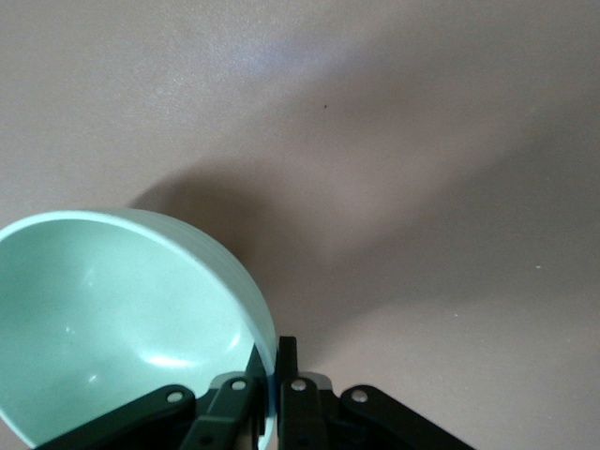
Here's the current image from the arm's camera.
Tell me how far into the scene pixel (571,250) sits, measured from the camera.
~17.2 cm.
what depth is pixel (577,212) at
~16.5 cm.
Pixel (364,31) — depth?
~14.8 cm.
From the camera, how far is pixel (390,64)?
~15.2 cm.
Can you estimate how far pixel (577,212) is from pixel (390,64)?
~10.9 cm.
